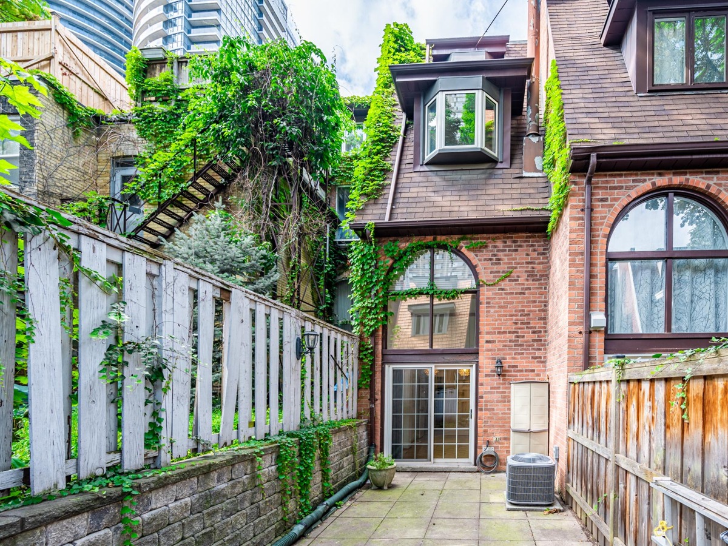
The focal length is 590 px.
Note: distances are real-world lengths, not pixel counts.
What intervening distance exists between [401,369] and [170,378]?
7395 mm

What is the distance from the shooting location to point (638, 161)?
26.2ft

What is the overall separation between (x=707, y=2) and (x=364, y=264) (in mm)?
6825

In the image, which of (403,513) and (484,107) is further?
(484,107)

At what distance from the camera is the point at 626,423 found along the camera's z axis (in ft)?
15.9

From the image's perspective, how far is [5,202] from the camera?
8.68ft

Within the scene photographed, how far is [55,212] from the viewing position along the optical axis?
2.94 m

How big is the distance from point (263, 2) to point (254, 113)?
74.1m

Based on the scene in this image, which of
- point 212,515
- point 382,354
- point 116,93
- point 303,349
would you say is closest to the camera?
point 212,515

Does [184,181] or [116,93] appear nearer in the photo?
[184,181]

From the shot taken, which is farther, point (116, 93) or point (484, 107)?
point (116, 93)

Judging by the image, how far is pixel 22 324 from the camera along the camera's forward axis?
2.84 meters

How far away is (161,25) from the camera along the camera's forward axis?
229ft

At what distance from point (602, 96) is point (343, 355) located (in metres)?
5.70

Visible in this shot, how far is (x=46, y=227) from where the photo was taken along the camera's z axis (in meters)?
2.89

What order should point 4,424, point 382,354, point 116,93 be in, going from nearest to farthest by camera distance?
point 4,424 < point 382,354 < point 116,93

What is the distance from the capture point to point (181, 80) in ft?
44.8

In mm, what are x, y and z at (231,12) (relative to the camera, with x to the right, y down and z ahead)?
(-15873, -31200, 70750)

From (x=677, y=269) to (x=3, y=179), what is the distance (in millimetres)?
7900

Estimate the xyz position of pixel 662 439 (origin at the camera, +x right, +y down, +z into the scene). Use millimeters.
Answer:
(1959, 1094, 3883)

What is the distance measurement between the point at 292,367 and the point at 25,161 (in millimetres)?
8217

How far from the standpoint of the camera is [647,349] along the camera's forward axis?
805 centimetres

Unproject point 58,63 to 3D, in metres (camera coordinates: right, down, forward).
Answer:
(-6.34, -4.35, 12.26)
